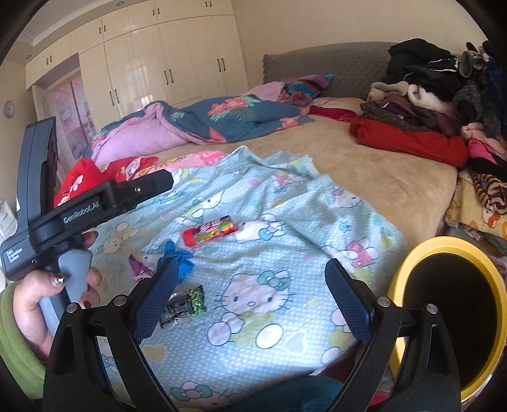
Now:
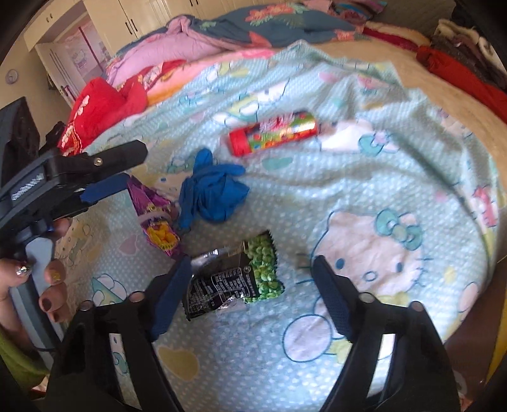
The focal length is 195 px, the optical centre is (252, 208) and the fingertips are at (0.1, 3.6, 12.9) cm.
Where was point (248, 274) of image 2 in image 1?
[189, 302]
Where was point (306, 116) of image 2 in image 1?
[227, 220]
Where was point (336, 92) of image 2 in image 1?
[256, 195]
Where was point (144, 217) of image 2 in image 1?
[138, 277]
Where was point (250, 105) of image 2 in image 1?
[198, 210]
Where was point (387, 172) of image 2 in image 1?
[270, 249]
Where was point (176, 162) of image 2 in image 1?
[153, 247]
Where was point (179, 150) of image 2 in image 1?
[155, 239]
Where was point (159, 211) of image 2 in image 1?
[146, 275]
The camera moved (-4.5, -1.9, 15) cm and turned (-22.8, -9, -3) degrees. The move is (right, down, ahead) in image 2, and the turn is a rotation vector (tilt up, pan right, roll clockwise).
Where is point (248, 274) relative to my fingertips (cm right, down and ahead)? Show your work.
Same point in image 1: (189, 302)
Lens distortion: too large to triangulate
Estimated depth ≈ 11.6 cm
Right of the camera ≈ -0.2 cm
Down from the camera ≈ 4.1 cm
Offset = (right, down, depth) - fingertips = (-0.2, 4.1, 11.6) - (0.1, 3.6, 12.9) = (-0.3, 0.5, -1.3) cm
If I closed now, would that point be between the fingertips? yes
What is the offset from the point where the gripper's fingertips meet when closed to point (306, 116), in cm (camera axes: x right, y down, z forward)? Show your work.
Same point in image 1: (227, 220)
Lens distortion: too large to triangulate
Estimated depth ≈ 18.4 cm
Right of the camera ≈ 5.7 cm
Down from the camera ≈ -9.6 cm
Offset = (right, down, depth) - fingertips = (5.7, -9.6, 18.4) - (0.1, 3.6, 12.9) = (5.6, -13.2, 5.5) cm
If I closed now, would that point be between the fingertips? no
